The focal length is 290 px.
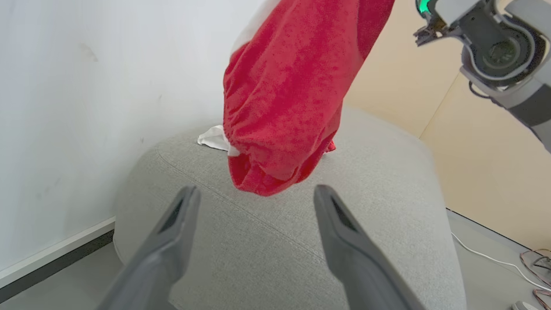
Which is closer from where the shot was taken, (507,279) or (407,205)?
(407,205)

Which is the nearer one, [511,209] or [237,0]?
[237,0]

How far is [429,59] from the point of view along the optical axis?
1.448m

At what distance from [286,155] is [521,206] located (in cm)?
171.8

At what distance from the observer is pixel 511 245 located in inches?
58.62

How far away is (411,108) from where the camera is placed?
1.529 meters

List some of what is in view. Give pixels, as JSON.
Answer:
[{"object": "grey sofa seat", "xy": [370, 230]}, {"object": "white band", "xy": [273, 6]}]

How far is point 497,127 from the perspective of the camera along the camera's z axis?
141.3cm

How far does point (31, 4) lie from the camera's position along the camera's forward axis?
0.319m

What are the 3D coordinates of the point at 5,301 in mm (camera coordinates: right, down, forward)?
(-478, 259, 430)

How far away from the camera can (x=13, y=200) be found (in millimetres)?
389

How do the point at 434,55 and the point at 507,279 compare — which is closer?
the point at 507,279

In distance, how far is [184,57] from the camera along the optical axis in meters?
0.605

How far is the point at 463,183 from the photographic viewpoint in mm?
1530

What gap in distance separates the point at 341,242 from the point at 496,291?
1.350 metres

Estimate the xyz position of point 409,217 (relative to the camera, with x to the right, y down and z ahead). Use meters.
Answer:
(0.220, 0.104, 0.481)

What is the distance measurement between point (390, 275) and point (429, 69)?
1.623 meters

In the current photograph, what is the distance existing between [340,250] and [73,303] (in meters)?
0.617
